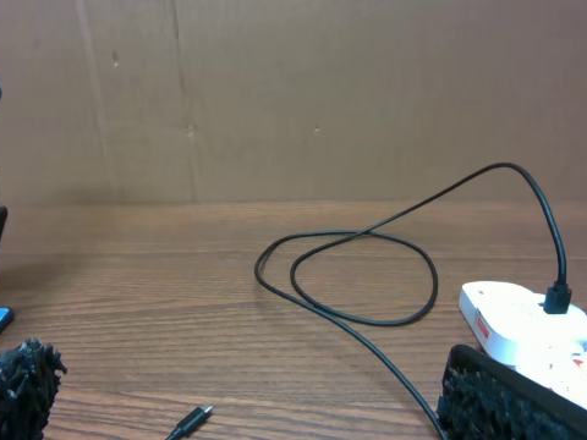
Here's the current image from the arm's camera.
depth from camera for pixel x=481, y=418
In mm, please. 86
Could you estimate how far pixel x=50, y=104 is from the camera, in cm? 57.8
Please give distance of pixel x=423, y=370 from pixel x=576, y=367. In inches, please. 3.8
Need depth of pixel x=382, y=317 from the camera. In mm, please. 383
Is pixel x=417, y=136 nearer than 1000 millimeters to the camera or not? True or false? true
